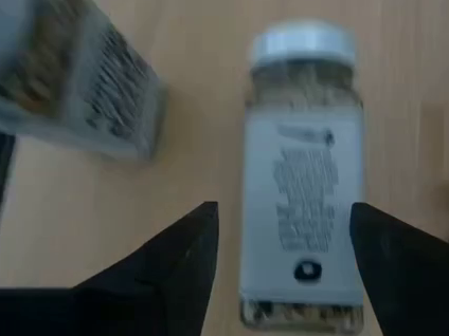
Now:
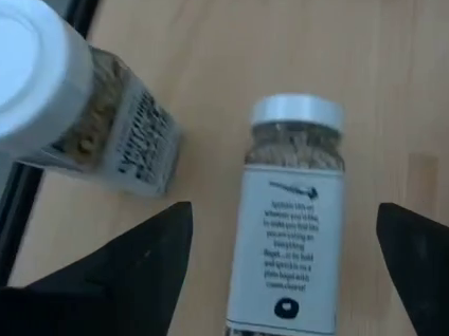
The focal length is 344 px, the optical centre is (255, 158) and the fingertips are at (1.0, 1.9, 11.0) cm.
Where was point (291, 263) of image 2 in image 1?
[309, 220]
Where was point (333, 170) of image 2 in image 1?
[349, 108]
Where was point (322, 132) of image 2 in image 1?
[333, 67]
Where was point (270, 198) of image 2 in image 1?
[280, 147]
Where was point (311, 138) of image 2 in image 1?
[322, 75]
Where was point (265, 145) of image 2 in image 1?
[268, 87]
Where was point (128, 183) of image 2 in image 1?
[103, 142]
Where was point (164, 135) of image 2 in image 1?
[142, 86]
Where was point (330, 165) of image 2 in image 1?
[347, 103]
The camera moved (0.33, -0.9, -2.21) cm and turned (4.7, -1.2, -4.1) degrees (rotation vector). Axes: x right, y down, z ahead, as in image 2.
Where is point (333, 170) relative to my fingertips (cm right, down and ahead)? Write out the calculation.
In image 1: (349, 108)
Lens distortion: small
Without the rotation = (349, 108) rotated by (-4.7, 1.2, 4.1) degrees = (358, 143)
Shift in y = 143 − 170 = -27 px
Pixels from centre = 143 − 158 = -15 px
Depth = (focal length × move down − pixels from centre × move ahead) ÷ shift = (344 × (-0.9) − (-15) × (-2.21)) ÷ (-27) = (-309.6 − 33.15) ÷ (-27) = -342.75 ÷ (-27) = 12.7 cm
Right of the camera = (x − centre x) × depth ÷ focal length = (333 − 255) × 12.7 ÷ 344 = 2.9 cm
Down from the camera = (y − centre y) × depth ÷ focal length = (170 − 158) × 12.7 ÷ 344 = 0.4 cm
Offset = (right, down, depth) − fingertips = (2.9, 0.4, 12.7) − (1.0, 1.9, 11.0) = (1.9, -1.5, 1.7) cm
Between the fingers? no
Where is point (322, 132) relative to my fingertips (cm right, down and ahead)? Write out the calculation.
In image 1: (333, 67)
Lens distortion: small
Without the rotation = (333, 67) rotated by (-4.7, 1.2, 4.1) degrees = (344, 102)
Shift in y = 102 − 132 = -30 px
Pixels from centre = 102 − 158 = -56 px
Depth = (focal length × move down − pixels from centre × move ahead) ÷ shift = (344 × (-0.9) − (-56) × (-2.21)) ÷ (-30) = (-309.6 − 123.76) ÷ (-30) = -433.36 ÷ (-30) = 14.4 cm
Right of the camera = (x − centre x) × depth ÷ focal length = (322 − 255) × 14.4 ÷ 344 = 2.8 cm
Down from the camera = (y − centre y) × depth ÷ focal length = (132 − 158) × 14.4 ÷ 344 = -1.1 cm
Offset = (right, down, depth) − fingertips = (2.8, -1.1, 14.4) − (1.0, 1.9, 11.0) = (1.8, -3.0, 3.4) cm
Between the fingers? no
